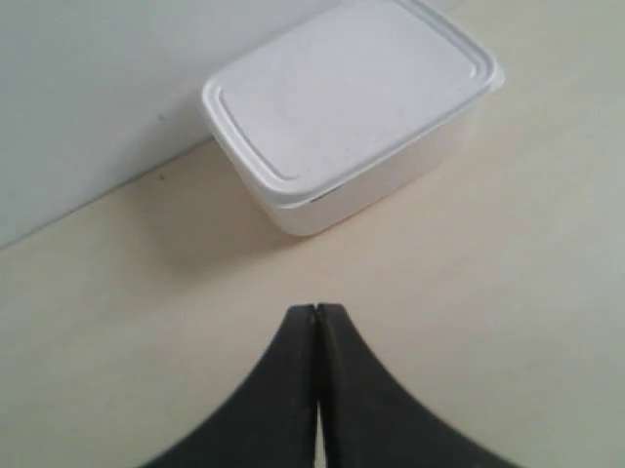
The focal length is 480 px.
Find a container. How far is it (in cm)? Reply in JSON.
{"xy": [352, 97], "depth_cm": 33.1}
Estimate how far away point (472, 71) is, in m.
0.33
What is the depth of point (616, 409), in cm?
27.3
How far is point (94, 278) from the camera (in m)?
0.35
